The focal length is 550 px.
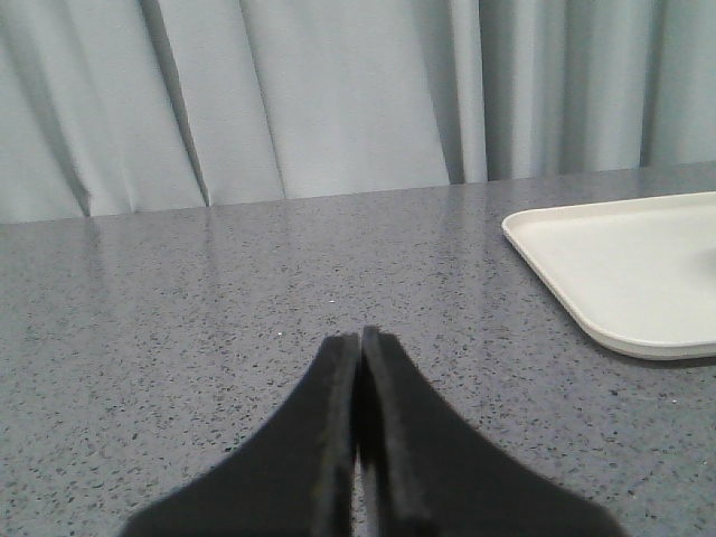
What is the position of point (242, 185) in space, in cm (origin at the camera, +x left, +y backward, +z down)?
(13.2, -62.0, -6.6)

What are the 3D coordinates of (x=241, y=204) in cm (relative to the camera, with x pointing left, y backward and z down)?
(13.5, -62.6, -4.5)

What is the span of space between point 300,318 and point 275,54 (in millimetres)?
336

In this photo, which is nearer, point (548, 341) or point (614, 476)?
point (614, 476)

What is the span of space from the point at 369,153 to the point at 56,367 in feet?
1.27

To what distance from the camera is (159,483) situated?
0.23 meters

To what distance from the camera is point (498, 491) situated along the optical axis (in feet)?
0.21

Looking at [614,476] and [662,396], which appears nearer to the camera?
[614,476]

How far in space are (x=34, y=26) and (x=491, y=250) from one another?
1.633 ft

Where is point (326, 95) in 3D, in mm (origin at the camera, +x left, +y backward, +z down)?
(35, -590, -159)

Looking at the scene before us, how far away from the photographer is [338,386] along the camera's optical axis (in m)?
0.09

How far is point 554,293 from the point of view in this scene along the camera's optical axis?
32.9 centimetres

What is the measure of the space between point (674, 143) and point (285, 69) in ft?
1.48

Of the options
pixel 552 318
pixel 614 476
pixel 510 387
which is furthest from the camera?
pixel 552 318

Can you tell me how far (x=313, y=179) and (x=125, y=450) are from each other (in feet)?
1.36

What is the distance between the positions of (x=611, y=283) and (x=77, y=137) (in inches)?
21.35

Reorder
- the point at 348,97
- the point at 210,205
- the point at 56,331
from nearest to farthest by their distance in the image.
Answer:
the point at 56,331 < the point at 348,97 < the point at 210,205

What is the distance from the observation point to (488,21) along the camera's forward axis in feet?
1.93

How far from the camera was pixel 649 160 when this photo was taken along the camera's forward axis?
2.159ft

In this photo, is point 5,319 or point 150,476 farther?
point 5,319

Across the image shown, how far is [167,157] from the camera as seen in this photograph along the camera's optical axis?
60.6cm

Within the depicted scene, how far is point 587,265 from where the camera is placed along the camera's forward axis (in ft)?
1.25

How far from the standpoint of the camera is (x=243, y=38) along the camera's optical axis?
0.56 meters
